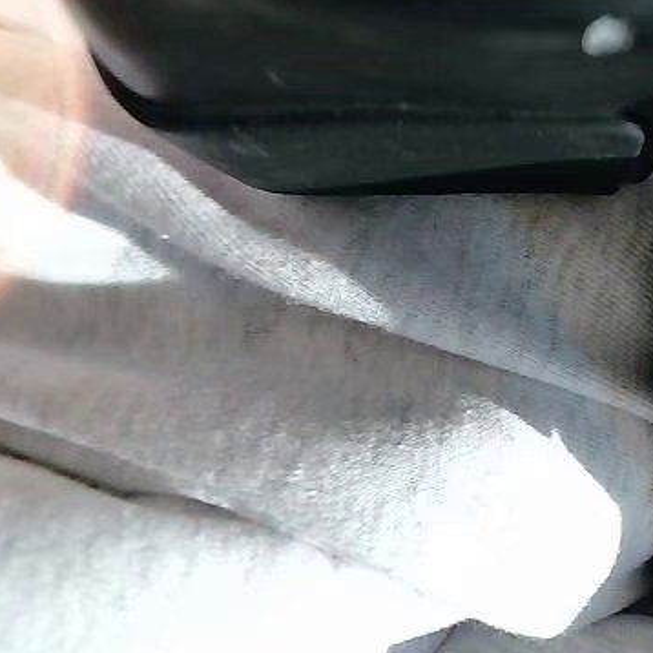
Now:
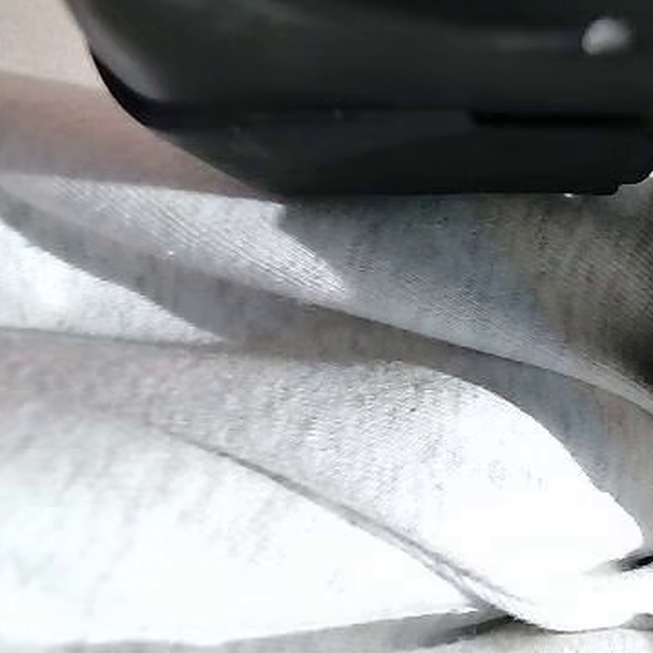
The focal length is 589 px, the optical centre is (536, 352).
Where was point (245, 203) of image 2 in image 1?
moved
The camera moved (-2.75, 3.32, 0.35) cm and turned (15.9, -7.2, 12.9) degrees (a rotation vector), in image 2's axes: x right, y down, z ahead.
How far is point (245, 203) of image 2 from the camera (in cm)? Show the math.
In image 1: it moved, so can't triangulate
Depth ≈ 7.8 cm
